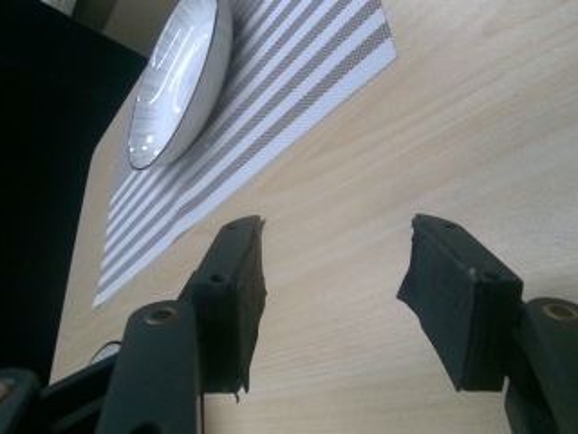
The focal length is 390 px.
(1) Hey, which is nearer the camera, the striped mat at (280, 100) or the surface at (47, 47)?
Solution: The striped mat at (280, 100).
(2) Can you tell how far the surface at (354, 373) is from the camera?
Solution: 16.2cm.
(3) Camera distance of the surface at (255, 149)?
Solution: 26.7cm.
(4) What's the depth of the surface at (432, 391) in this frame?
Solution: 13.4cm.
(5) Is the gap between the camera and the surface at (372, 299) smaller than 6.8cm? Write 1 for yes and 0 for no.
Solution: 0
